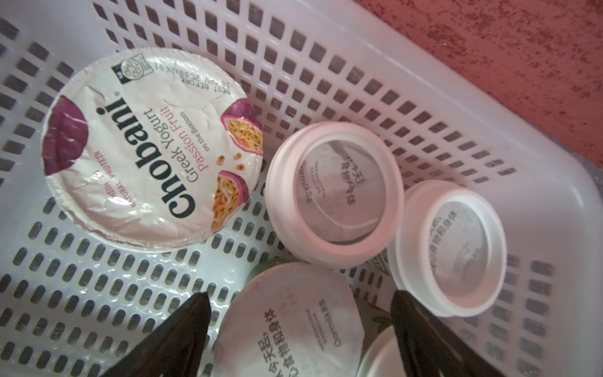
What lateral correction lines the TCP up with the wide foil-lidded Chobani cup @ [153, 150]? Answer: Left by 2.8 inches
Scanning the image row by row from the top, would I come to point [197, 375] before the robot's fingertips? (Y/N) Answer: N
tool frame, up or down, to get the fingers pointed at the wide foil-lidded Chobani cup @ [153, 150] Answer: Up
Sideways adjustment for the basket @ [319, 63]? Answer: Right by 0.4 inches
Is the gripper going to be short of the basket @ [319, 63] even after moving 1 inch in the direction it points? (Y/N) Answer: Y
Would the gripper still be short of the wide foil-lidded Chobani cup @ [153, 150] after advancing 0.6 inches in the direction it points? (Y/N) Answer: Y
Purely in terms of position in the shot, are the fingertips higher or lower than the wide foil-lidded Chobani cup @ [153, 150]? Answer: Lower
